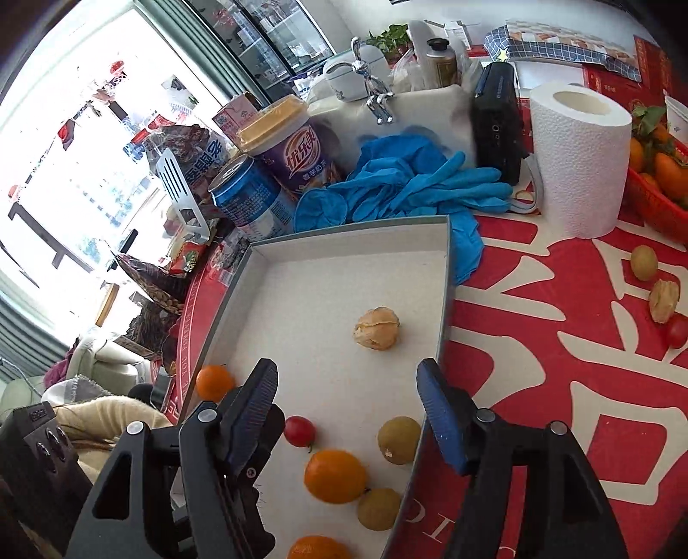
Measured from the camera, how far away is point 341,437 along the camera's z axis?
157 mm

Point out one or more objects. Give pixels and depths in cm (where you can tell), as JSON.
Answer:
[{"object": "shallow white box", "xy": [344, 241], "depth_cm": 22.3}, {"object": "orange", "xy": [336, 475], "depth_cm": 11.3}, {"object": "paper roll", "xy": [578, 159]}]

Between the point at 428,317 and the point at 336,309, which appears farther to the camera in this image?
the point at 336,309

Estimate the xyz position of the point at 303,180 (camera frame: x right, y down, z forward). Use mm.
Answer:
(-44, -118, 256)

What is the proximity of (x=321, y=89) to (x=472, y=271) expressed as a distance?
0.881 ft

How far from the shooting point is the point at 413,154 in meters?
0.204

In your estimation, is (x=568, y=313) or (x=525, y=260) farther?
(x=525, y=260)

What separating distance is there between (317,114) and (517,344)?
0.279m

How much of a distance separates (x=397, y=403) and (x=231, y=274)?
0.248 m

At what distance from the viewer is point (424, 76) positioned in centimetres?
15.2

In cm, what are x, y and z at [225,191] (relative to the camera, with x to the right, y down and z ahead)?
(-11.2, -9.4, 21.4)

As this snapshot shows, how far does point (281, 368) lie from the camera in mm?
209

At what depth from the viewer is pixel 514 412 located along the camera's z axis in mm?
119

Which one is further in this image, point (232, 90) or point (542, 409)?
point (232, 90)

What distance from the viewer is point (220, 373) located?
0.209m

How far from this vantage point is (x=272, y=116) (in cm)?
19.7

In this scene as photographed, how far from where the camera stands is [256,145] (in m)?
0.212

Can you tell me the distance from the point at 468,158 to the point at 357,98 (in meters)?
0.114
